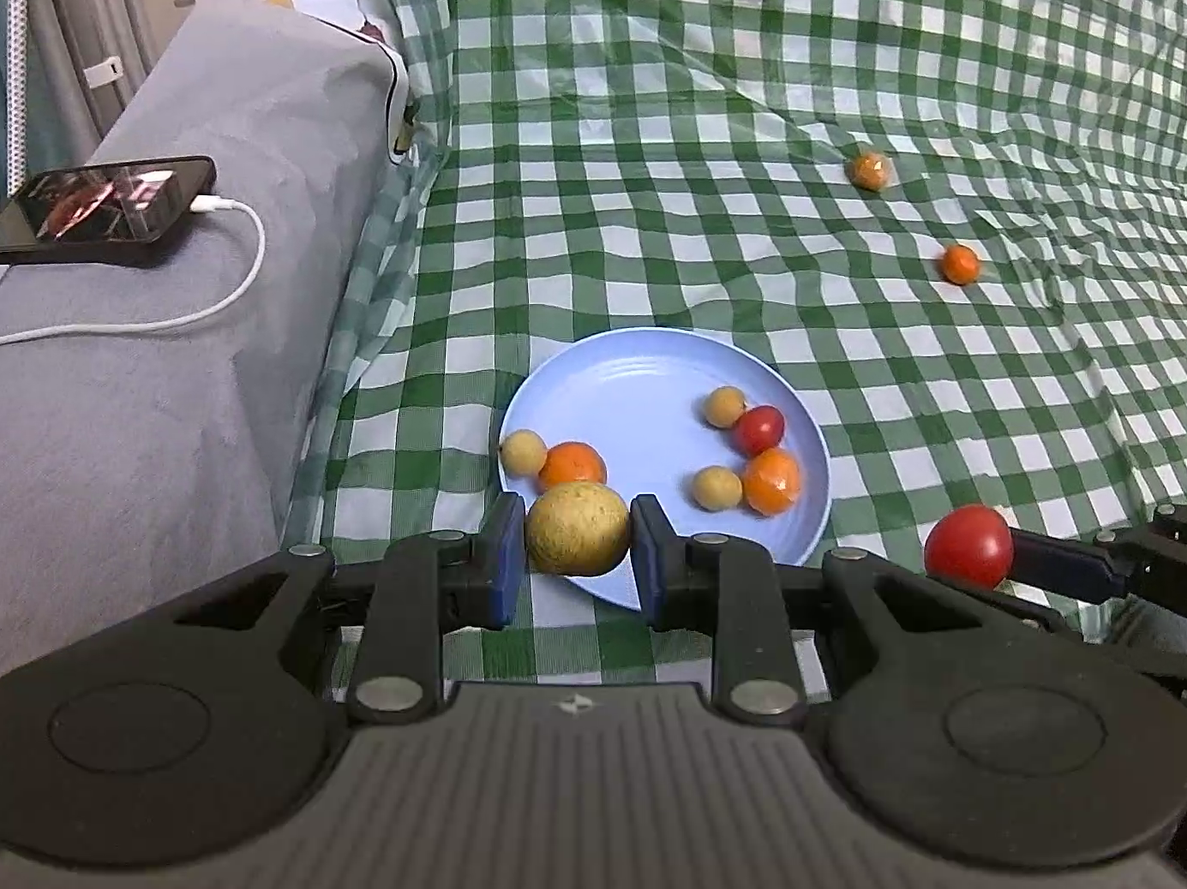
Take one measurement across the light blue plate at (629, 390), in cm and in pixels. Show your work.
True size ≈ 19.4 cm
Opposite edges: (552, 357), (829, 505)
Apparent size = √((829 − 552)² + (505 − 357)²) = 314 px
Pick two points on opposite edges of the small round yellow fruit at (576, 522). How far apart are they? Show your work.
True size ≈ 2.2 cm
Opposite edges: (576, 482), (576, 575)
Apparent size = 575 − 482 = 93 px
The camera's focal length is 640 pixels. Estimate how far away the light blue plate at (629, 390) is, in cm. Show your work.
Depth = focal length × true size ÷ apparent size = 640 × 19.4 ÷ 314 = 39.5 cm
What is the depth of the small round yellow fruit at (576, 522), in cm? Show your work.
Depth = focal length × true size ÷ apparent size = 640 × 2.2 ÷ 93 = 15.1 cm
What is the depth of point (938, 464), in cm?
39.0
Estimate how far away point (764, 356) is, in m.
0.45
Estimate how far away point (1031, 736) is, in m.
0.04
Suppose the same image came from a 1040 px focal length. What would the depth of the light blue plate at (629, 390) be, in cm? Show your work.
Depth = focal length × true size ÷ apparent size = 1040 × 19.4 ÷ 314 = 64.3 cm
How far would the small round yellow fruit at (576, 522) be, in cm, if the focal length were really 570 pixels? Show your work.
Depth = focal length × true size ÷ apparent size = 570 × 2.2 ÷ 93 = 13.5 cm
